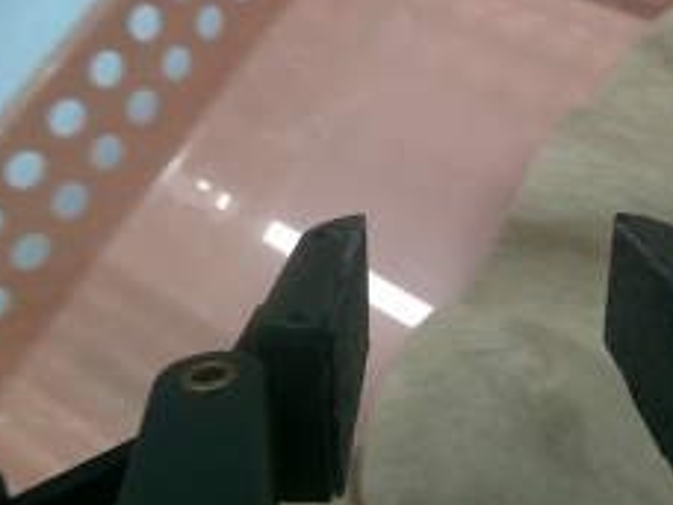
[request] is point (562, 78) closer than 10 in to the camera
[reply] yes
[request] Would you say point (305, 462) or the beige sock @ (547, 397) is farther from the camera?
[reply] beige sock @ (547, 397)
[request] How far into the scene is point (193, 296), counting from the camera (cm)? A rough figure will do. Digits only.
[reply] 18
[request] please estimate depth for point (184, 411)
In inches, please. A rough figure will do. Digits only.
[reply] 3
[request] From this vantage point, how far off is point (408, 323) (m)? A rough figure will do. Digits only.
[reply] 0.16
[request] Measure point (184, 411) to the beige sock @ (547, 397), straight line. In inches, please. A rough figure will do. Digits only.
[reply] 3
